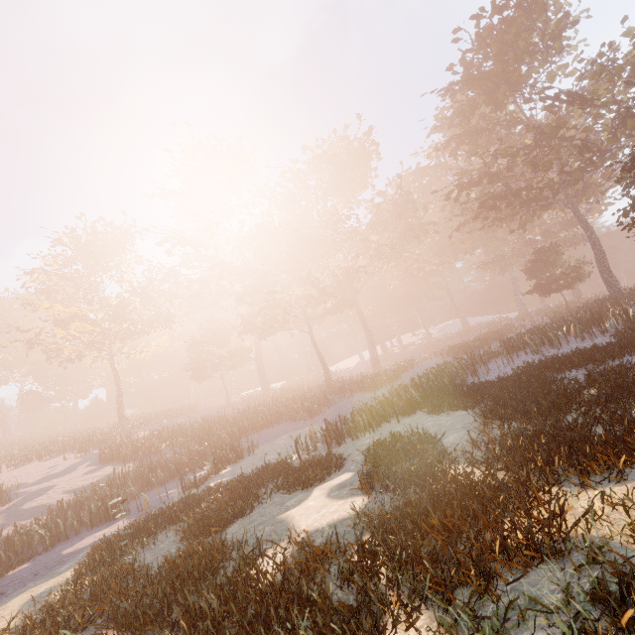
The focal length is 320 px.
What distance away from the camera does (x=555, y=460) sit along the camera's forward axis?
580 centimetres

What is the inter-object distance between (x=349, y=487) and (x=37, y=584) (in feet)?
34.9

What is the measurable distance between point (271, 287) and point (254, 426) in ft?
53.9

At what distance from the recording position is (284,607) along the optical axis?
4.44 meters

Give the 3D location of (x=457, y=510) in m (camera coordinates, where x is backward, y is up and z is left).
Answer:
(-4.97, -3.02, -2.20)

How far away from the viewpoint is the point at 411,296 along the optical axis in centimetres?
6556

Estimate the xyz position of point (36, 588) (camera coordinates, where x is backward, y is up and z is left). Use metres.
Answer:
(-9.80, -8.38, 8.69)

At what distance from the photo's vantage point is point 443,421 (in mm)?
11773

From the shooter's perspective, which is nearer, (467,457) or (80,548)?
(467,457)

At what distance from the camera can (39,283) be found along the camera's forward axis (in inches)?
1594

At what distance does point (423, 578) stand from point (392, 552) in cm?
89

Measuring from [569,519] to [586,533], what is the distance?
64 cm

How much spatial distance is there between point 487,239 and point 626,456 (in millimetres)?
49975

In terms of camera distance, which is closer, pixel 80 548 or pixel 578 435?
pixel 578 435

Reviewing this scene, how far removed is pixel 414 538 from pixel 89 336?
41.9m

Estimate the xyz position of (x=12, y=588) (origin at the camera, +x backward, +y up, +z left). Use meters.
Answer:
(-10.59, -9.05, 10.18)

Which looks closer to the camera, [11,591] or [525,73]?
[11,591]

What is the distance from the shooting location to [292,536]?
7.11 metres

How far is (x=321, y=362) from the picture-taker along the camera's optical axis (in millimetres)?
40625

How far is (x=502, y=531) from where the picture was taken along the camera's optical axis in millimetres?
4344

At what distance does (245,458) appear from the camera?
19.4 m

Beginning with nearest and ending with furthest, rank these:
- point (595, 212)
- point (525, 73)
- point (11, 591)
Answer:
point (11, 591) → point (525, 73) → point (595, 212)

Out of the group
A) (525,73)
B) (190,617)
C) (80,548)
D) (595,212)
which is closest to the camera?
(190,617)
